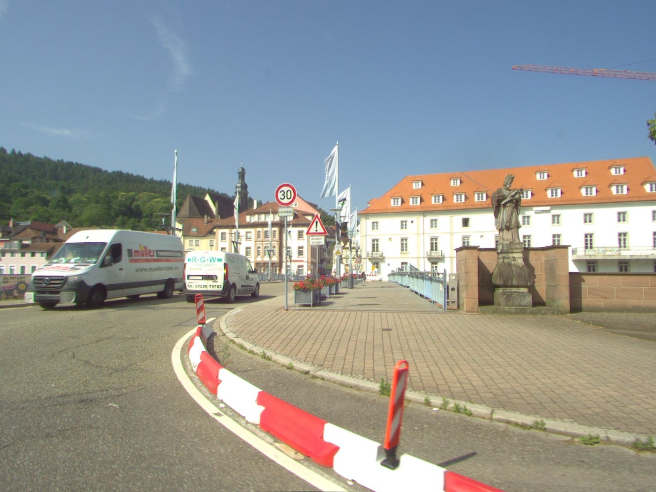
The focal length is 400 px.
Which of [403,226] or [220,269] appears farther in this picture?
[403,226]

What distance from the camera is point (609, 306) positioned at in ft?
34.6

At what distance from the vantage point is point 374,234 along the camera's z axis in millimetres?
65013

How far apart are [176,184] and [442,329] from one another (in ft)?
73.2

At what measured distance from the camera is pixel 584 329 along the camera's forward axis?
8594 millimetres

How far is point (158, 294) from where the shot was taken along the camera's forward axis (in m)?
18.0

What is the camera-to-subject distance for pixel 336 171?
81.5ft

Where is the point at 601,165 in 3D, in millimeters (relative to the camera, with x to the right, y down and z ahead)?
(40316, -11375, 62309)

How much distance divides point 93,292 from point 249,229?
67.3 metres

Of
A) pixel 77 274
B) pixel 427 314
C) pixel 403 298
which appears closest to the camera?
pixel 427 314

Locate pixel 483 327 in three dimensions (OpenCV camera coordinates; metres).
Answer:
(3.22, 1.64, 8.56)

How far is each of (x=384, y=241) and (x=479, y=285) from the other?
54.4 m

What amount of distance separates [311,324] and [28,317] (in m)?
7.21

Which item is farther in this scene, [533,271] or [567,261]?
[533,271]

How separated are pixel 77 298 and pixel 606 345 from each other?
1310cm

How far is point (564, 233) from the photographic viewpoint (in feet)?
189

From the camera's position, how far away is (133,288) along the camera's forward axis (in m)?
14.1

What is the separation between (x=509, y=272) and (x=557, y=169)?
2467 inches

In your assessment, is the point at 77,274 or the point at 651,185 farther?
the point at 651,185

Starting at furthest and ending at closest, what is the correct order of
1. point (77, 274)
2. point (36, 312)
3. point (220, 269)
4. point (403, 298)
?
1. point (403, 298)
2. point (220, 269)
3. point (77, 274)
4. point (36, 312)

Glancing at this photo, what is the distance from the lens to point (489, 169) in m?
67.6

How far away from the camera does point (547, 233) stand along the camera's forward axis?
191ft

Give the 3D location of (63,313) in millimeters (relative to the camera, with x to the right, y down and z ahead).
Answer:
(-7253, 1766, 10598)
